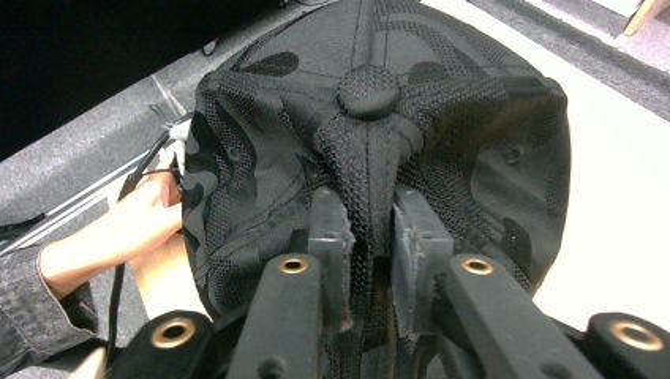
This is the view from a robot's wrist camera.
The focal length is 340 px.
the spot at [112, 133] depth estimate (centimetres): 138.5
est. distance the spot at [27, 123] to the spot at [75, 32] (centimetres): 39.1
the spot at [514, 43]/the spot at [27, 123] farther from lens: spot at [27, 123]
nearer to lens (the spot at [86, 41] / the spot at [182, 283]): spot at [182, 283]
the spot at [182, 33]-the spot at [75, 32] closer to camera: spot at [75, 32]
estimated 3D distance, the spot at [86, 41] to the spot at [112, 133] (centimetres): 36.4
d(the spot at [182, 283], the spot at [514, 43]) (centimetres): 53.9
